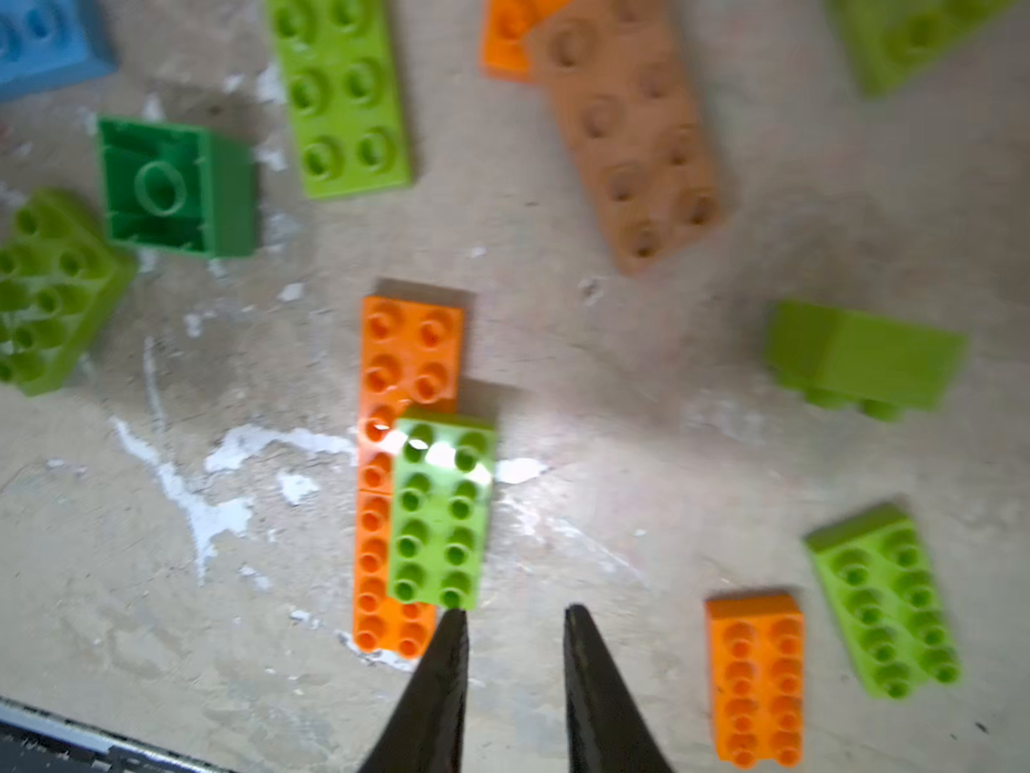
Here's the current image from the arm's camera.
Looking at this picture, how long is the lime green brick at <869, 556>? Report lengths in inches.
2.5 in.
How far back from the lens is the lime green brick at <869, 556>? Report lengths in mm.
145 mm.
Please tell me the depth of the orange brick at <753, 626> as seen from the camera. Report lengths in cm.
15.6 cm.
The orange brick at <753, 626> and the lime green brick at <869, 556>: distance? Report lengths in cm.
4.4 cm.
